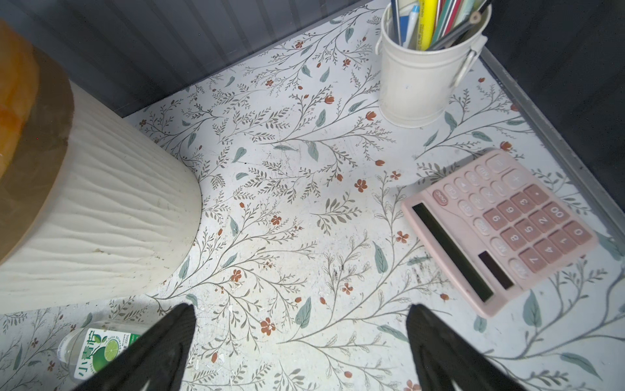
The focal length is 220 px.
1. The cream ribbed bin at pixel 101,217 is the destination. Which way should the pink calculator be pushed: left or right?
left
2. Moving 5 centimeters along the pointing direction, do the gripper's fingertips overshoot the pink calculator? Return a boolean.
False
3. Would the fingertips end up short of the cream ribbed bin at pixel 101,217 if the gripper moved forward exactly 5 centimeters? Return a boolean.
True
